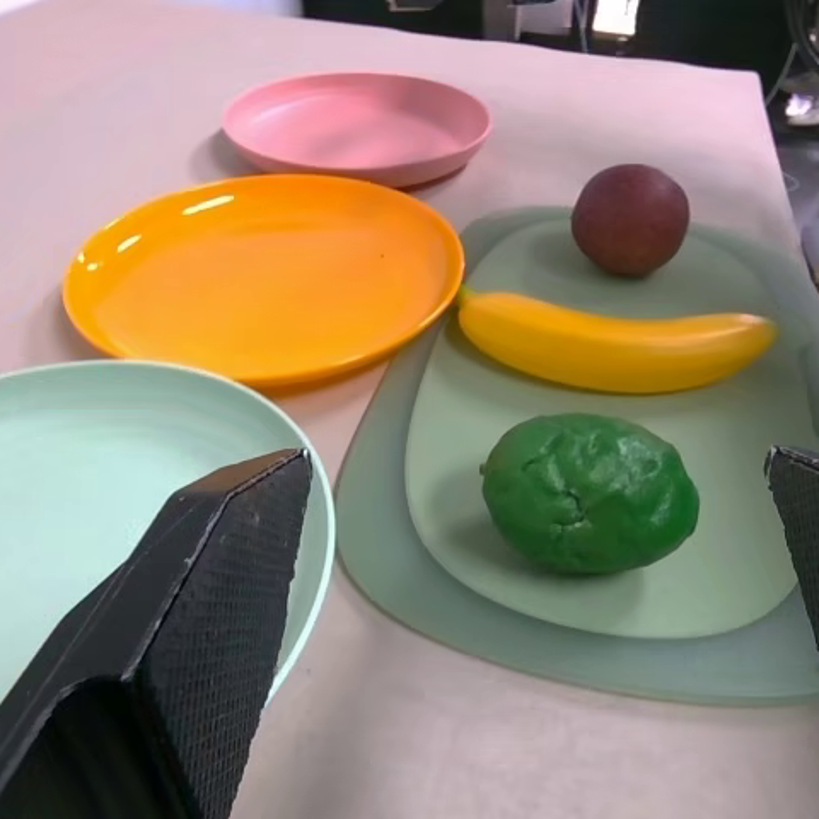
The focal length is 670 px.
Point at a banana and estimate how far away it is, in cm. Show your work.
Pixel: (553, 342)
Endpoints: (464, 333), (755, 360)
Span in pixels = √((755 − 464)² + (360 − 333)²) = 292 px
Actual span ≈ 13.3 cm
Depth = focal length × actual span ÷ span in pixels = 670 × 13.3 ÷ 292 = 30.5 cm
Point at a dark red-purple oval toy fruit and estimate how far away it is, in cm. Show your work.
Pixel: (628, 220)
Endpoints: (605, 270), (655, 169)
Span in pixels = √((655 − 605)² + (270 − 169)²) = 113 px
Actual span ≈ 5.9 cm
Depth = focal length × actual span ÷ span in pixels = 670 × 5.9 ÷ 113 = 35.0 cm
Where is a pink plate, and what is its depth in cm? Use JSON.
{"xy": [386, 128], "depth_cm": 52.6}
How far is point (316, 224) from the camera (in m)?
0.401
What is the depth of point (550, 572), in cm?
22.4
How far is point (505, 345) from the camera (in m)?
0.302
